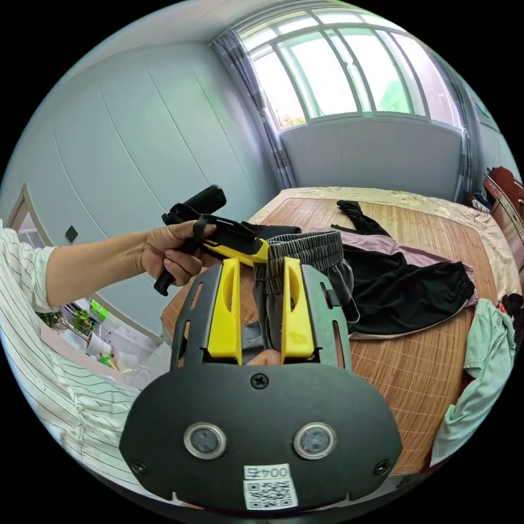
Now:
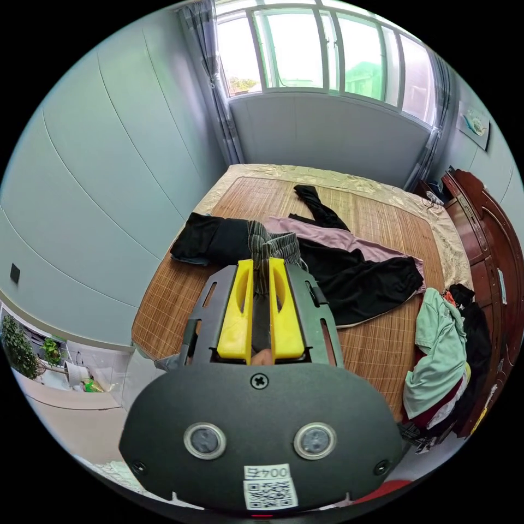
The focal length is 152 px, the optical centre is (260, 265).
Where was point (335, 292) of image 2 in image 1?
[373, 297]
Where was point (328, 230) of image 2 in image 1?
[368, 237]
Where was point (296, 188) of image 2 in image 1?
[339, 203]
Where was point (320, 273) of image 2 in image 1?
[357, 277]
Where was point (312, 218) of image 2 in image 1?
[353, 227]
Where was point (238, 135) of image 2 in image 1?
[290, 165]
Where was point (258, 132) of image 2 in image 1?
[308, 161]
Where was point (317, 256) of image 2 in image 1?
[356, 260]
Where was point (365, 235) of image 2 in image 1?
[410, 243]
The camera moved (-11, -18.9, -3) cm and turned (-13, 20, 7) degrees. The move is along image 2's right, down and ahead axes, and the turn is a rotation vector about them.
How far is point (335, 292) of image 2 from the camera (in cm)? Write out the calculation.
Match in image 1: (373, 297)
Lens distortion: too large to triangulate
Depth ≈ 71.8 cm
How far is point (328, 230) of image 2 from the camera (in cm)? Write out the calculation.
Match in image 1: (368, 237)
Lens distortion: too large to triangulate
Depth ≈ 87.6 cm
